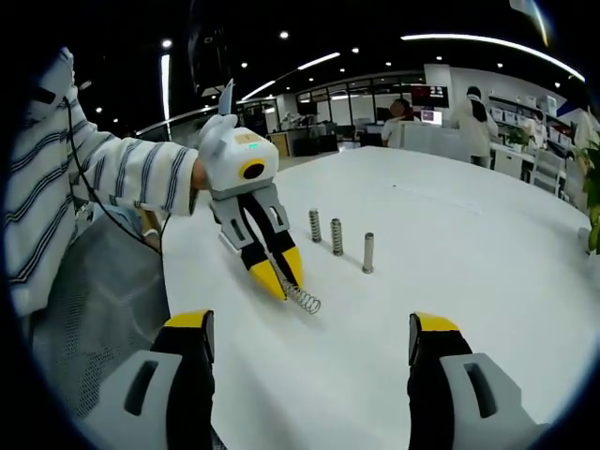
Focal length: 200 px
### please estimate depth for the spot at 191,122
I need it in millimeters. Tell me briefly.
Somewhere near 4572 mm.

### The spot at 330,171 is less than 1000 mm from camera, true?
yes

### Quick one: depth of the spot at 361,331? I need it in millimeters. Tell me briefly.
Looks like 187 mm.

